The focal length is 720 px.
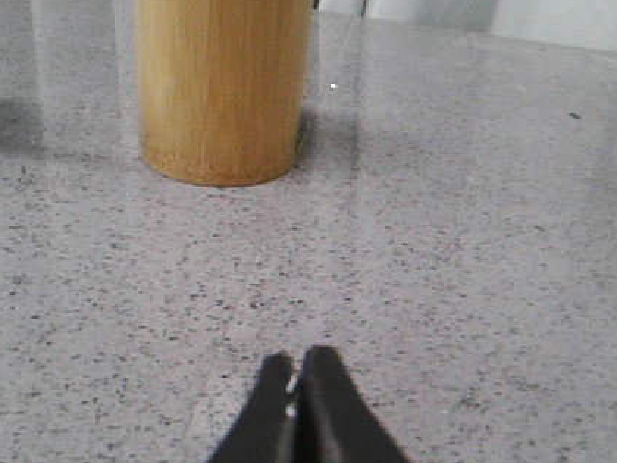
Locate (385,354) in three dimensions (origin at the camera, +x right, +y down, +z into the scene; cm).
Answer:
(2.6, 4.2, 24.7)

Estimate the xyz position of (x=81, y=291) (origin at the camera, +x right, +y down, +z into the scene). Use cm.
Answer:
(-8.1, 2.1, 25.8)

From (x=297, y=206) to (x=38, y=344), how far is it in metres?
0.14

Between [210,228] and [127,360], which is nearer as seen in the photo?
[127,360]

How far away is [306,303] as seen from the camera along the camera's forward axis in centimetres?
26.6

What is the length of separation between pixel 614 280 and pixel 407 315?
99 mm

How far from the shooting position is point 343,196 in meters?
0.34

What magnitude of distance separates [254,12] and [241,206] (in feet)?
0.28

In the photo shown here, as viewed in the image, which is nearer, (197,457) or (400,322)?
(197,457)

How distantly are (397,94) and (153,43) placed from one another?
0.707 feet

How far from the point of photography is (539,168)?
400 mm

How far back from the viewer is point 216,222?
1.014ft

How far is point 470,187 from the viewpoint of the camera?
1.212 feet

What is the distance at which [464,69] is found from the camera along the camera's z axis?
545 millimetres

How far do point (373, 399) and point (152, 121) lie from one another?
0.559 feet

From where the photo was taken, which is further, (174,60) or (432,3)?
(432,3)

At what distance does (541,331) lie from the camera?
26.8cm

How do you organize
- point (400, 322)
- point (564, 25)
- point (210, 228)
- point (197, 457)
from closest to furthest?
1. point (197, 457)
2. point (400, 322)
3. point (210, 228)
4. point (564, 25)

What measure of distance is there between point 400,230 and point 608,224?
107mm

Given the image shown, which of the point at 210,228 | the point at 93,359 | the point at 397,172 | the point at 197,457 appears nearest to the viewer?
the point at 197,457

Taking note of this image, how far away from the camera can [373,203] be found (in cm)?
34.1

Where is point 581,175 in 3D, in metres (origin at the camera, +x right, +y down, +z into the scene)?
(0.148, -0.031, 0.398)

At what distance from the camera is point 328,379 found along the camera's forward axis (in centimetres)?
10.1
